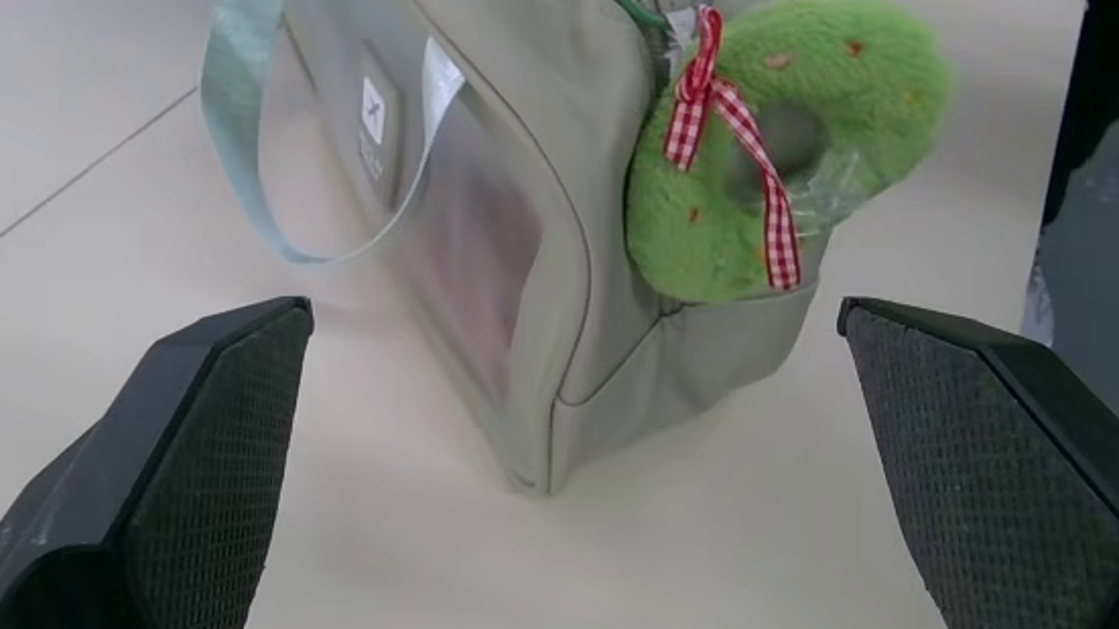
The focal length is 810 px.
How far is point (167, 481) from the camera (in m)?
0.064
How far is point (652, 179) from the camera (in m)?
0.175
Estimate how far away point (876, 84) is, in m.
0.156
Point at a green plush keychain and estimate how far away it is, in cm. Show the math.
Position in the image: (803, 104)
Edges: (664, 94), (873, 194)
Size in pixels = √((873 - 664)² + (194 - 94)²) = 232 px
Actual size ≈ 4.9 cm
Distance from the camera = focal length × actual size / size in pixels = 810 × 4.9 / 232 = 17.1 cm
